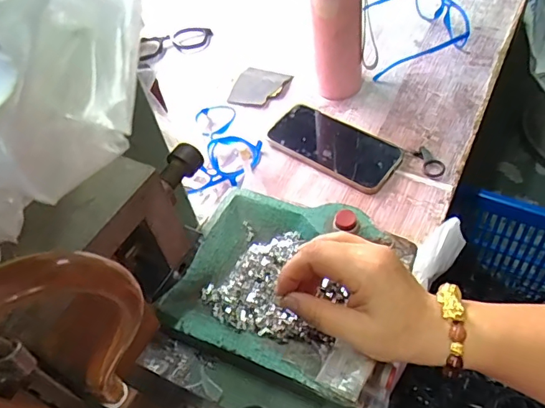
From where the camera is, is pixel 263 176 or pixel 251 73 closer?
pixel 263 176

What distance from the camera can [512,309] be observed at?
1.173ft

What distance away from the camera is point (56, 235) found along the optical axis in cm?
14.5

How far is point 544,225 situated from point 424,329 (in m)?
0.709

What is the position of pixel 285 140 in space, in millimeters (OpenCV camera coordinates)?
(17, -78, 600)

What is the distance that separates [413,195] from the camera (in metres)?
0.537

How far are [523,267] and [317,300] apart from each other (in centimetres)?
84.6

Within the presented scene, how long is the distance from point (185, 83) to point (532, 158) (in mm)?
1192

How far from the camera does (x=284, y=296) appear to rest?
354 millimetres

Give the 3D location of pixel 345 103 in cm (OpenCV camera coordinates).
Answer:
(10.0, -13.7, 65.5)

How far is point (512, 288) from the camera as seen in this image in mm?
1061

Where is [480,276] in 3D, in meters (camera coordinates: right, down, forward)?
(0.472, 0.165, 1.076)

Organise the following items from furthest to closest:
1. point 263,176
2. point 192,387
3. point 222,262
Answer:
point 263,176
point 222,262
point 192,387

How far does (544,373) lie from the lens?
13.07 inches

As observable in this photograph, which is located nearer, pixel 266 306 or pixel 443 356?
pixel 443 356

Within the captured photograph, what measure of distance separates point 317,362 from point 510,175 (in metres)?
1.344

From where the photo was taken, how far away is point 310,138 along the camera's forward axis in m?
0.604

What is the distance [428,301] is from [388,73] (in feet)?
1.342

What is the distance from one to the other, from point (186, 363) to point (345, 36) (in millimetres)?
414

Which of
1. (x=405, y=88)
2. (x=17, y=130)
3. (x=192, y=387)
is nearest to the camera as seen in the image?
(x=17, y=130)

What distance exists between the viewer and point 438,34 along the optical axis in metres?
0.728

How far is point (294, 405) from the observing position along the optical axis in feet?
1.228

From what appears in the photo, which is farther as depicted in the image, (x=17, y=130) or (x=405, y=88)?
(x=405, y=88)
